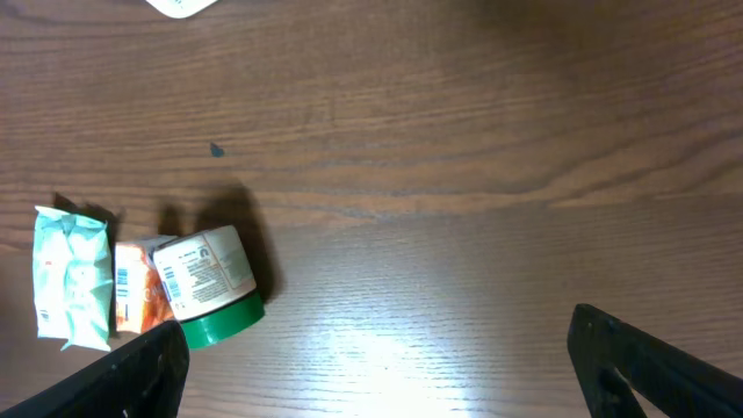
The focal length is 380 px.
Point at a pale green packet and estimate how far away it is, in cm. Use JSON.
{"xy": [73, 280], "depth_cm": 34.5}
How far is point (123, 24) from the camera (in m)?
0.350
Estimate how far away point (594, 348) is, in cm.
8.5
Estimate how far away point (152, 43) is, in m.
0.346
